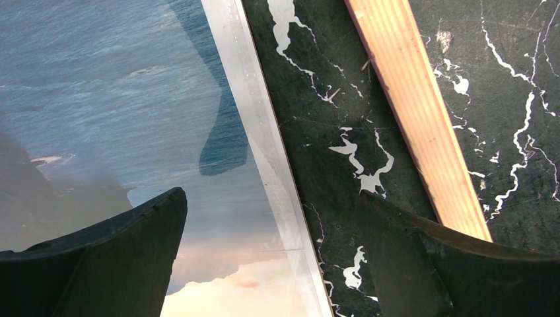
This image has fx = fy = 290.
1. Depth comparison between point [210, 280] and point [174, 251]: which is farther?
Point [210, 280]
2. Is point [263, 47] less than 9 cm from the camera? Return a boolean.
False
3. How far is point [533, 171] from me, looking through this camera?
13.6 cm
